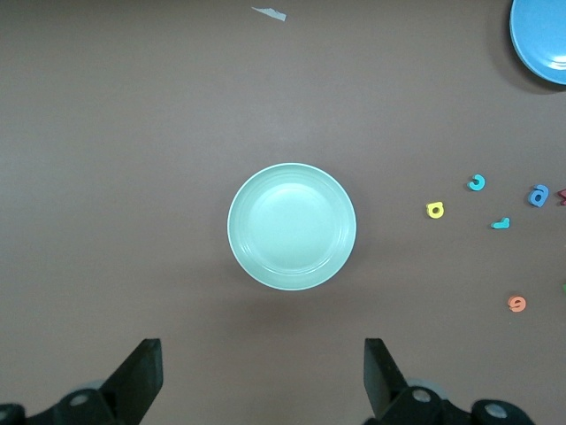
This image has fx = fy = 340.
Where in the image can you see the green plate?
(292, 227)
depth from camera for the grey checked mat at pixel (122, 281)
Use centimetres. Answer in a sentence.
This photo doesn't show any grey checked mat.
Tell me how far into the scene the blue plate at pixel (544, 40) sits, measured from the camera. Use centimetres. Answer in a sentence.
It's 51.7 centimetres away.
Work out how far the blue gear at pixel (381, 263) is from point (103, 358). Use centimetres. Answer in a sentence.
I can't find the blue gear in this picture.
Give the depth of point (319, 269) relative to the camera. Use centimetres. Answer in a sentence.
The camera is 54.5 centimetres from point (319, 269).
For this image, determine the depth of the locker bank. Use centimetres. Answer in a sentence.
No locker bank in view, so I can't say.
